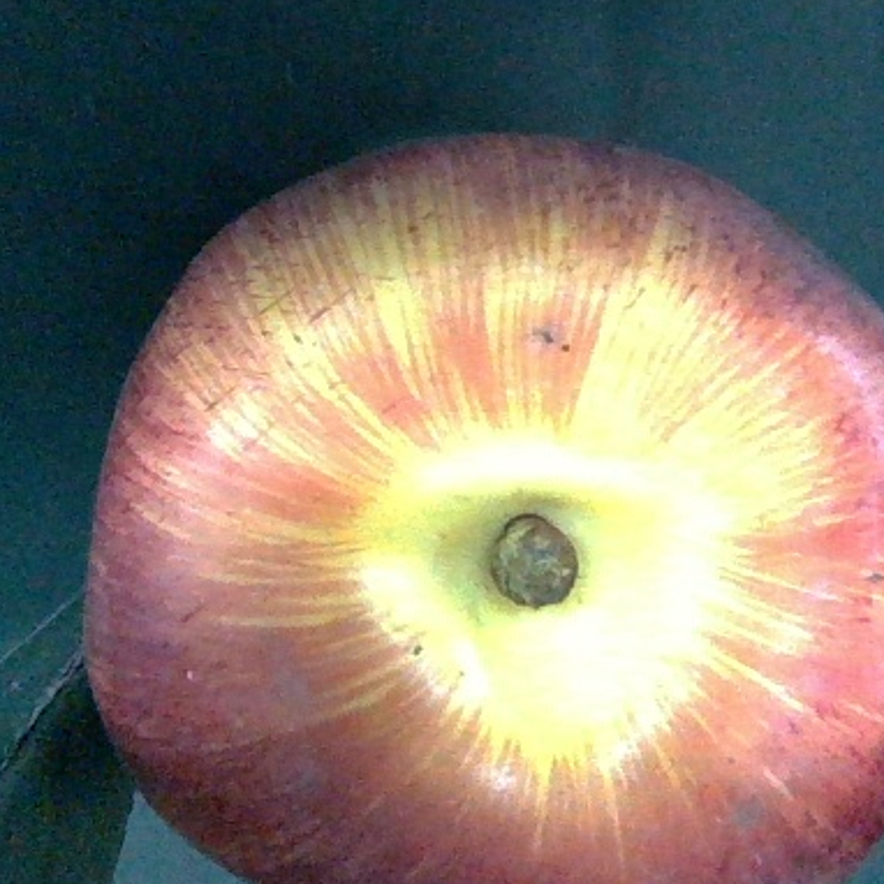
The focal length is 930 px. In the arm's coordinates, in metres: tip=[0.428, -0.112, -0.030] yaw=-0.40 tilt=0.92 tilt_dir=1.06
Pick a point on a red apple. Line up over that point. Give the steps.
Red apple: at (531, 544)
Going straight down, the gripper lands at: (505, 581)
Gap right in the picture ≈ -0.006 m (measured parallel to the ground, though from here the point appears right of the landing spot)
Gap up in the picture ≈ -0.004 m
Picture right, in the arm's axes = (cos(yaw), sin(yaw)) = (cos(-0.40), sin(-0.40)) = (0.921, -0.389)
Picture up, in the arm's axes = (-sin(yaw), cos(yaw)) = (0.389, 0.921)
Move = gap right × picture right + gap up × picture up = -0.006 × (0.921, -0.389) + (-0.004) × (0.389, 0.921) = (-0.007, -0.001) m
New position = tip + move = (0.428, -0.112) + (-0.007, -0.001) = (0.421, -0.113) m
Distance to move = √((-0.007)² + (-0.001)²) = 0.007 m
Already lined up (within 0.02 m)? 0.007 < 0.02, so yes
